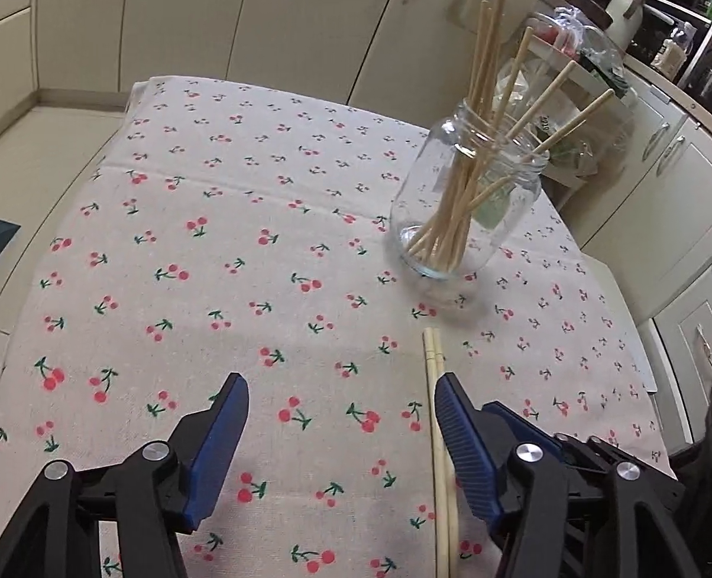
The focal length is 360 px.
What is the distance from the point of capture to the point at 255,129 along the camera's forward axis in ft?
1.005

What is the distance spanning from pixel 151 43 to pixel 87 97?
32.7 cm

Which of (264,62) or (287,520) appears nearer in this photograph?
(287,520)

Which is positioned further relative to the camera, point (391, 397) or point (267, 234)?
point (267, 234)

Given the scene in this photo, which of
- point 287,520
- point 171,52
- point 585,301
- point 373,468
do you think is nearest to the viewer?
point 287,520

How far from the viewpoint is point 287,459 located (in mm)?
151

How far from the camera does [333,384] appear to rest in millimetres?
185

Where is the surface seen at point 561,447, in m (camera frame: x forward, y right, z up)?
(0.150, 0.104, -0.079)

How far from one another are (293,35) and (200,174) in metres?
0.829

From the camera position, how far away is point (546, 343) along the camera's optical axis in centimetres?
26.7

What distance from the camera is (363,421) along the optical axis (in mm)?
178

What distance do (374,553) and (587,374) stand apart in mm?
232

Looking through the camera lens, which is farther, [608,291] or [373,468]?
[608,291]

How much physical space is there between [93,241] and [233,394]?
15.1 cm

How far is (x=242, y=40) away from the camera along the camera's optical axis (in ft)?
2.644

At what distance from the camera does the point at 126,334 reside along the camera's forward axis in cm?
15.5

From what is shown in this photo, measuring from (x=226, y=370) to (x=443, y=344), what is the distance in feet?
0.442

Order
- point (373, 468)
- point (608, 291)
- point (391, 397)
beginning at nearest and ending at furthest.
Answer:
point (373, 468)
point (391, 397)
point (608, 291)

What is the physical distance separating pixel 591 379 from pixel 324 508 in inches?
9.72

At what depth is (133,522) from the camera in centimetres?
5.0

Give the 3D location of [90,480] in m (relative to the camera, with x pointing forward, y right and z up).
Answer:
(0.063, -0.065, -0.048)

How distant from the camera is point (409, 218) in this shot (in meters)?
0.247

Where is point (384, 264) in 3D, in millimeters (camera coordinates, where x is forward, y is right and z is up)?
(256, 20, 17)
